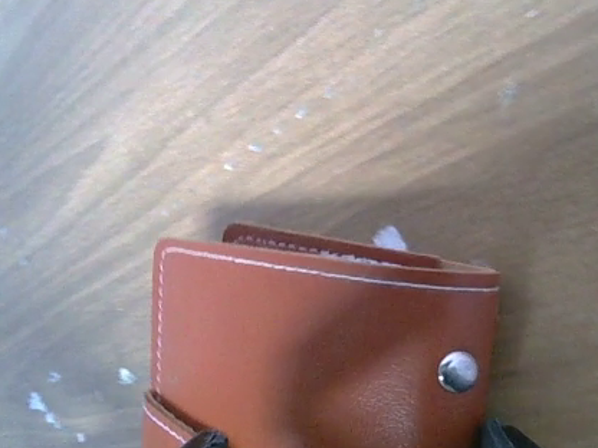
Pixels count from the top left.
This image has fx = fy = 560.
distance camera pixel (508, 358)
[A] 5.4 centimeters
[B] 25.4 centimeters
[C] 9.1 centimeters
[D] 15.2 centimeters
[C] 9.1 centimeters

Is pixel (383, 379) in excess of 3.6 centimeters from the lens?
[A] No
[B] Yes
[B] Yes

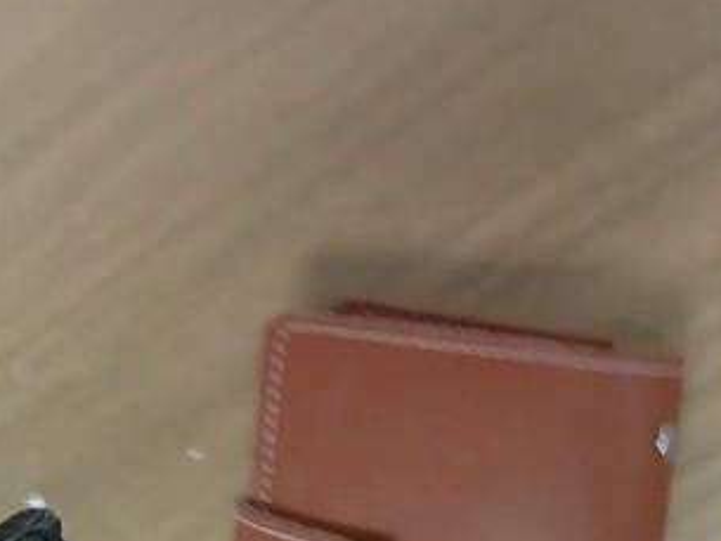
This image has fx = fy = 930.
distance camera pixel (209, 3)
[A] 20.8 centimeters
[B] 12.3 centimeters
[A] 20.8 centimeters

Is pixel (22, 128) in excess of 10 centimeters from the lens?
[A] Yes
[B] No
[A] Yes

